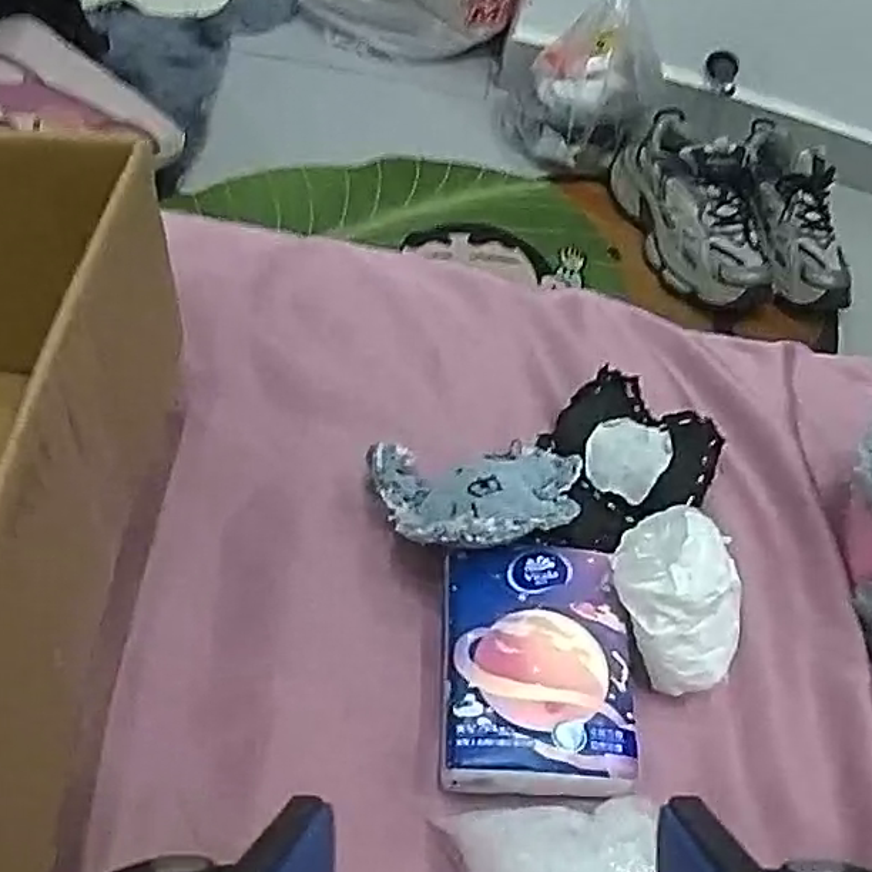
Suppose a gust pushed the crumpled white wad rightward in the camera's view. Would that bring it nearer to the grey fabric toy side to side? No
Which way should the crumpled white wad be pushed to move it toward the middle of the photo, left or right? Left
